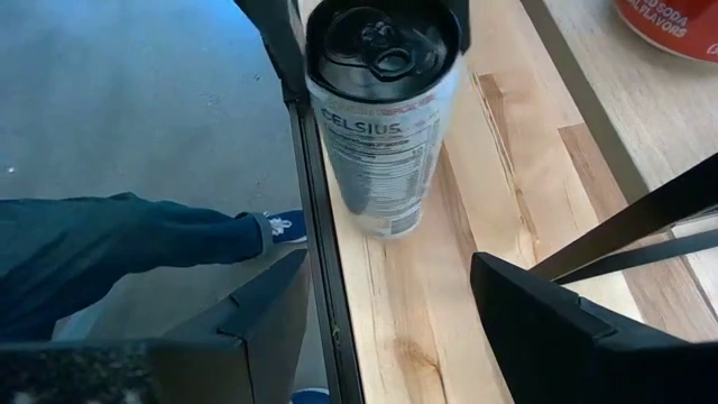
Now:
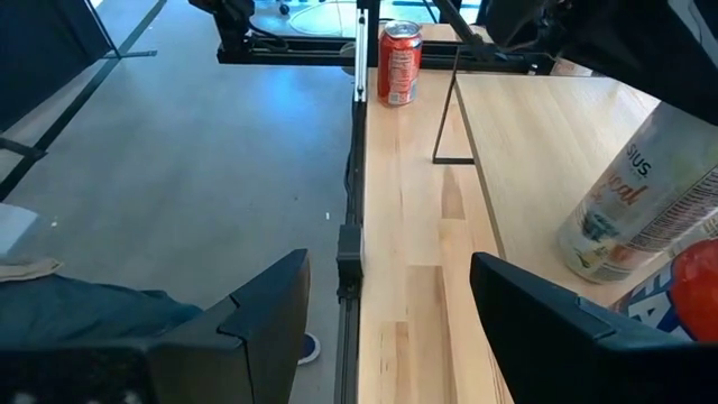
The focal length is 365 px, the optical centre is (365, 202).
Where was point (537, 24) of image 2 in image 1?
moved
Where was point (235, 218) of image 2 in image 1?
[198, 115]
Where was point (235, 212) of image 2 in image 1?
[196, 109]
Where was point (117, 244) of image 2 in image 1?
[86, 173]
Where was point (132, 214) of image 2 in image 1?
[89, 139]
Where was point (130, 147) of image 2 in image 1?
[56, 68]
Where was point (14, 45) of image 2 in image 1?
out of view
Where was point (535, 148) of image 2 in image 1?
out of view
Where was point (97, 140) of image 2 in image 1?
[14, 69]
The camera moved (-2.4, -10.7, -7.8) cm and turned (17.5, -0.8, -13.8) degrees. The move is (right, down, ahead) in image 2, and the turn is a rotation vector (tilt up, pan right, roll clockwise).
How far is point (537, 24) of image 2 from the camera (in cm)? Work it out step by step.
Same point in image 1: it moved, so can't triangulate
Depth: about 15.8 cm
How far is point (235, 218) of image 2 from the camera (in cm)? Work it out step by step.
Same point in image 1: (198, 115)
Lens distortion: small
Without the rotation = (198, 115) rotated by (-17.5, 0.8, 13.8) degrees = (222, 192)
Parallax in y = 192 - 218 = -26 px
Pixels from centre = 192 - 202 = -10 px
Depth = (focal length * move down - pixels from centre * move ahead) / parallax = (365 * (-10.7) - (-10) * (-7.8)) / (-26) = (-3905.5 - 78) / (-26) = -3983.5 / (-26) = 153.2 cm
